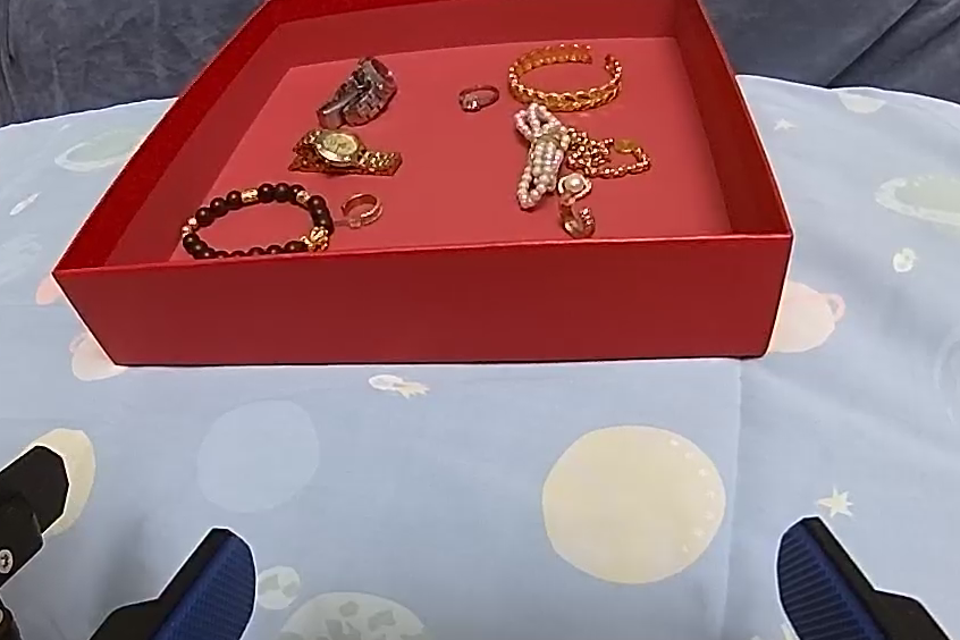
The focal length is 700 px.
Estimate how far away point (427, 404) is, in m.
0.214
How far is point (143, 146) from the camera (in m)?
0.255
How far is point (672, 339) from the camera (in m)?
0.207
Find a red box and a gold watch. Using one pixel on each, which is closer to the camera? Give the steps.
Red box: pixel (455, 277), depth ≈ 19.3 cm
Gold watch: pixel (329, 149), depth ≈ 29.8 cm
Comparison: 19.3 < 29.8
Closer to the camera: red box
